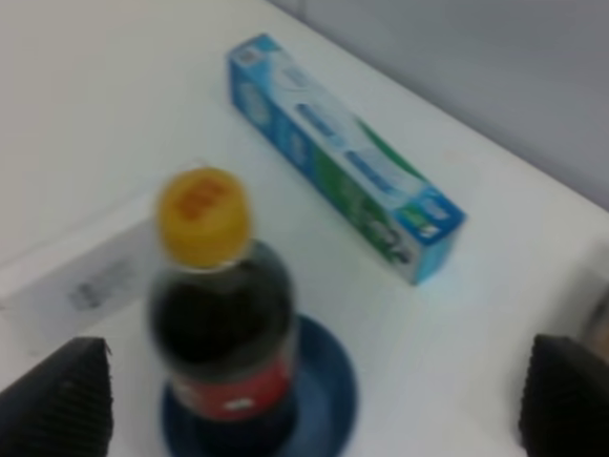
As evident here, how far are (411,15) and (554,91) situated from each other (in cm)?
13.2

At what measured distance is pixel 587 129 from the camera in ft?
1.561

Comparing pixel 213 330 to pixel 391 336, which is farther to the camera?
pixel 391 336

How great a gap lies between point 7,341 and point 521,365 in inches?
13.39

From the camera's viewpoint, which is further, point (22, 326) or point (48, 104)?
point (48, 104)

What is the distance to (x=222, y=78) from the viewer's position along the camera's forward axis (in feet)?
1.878

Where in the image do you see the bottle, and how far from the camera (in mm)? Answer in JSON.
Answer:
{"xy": [222, 326], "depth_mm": 224}

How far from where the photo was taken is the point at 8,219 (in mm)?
478

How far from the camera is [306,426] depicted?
387 millimetres

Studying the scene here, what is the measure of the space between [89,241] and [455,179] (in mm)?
288

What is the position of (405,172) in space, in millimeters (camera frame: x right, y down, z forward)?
(72, -39, 447)

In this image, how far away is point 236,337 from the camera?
0.746 ft

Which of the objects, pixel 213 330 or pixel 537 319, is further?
pixel 537 319

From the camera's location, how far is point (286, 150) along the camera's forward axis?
0.512 metres

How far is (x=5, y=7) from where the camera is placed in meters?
0.614

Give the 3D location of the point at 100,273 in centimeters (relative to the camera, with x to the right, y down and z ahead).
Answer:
(-12.8, 2.8, 40.0)

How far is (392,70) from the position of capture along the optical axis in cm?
57.8

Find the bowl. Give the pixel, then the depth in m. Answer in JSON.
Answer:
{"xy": [331, 400], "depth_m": 0.393}

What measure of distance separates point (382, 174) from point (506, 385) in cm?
16.3
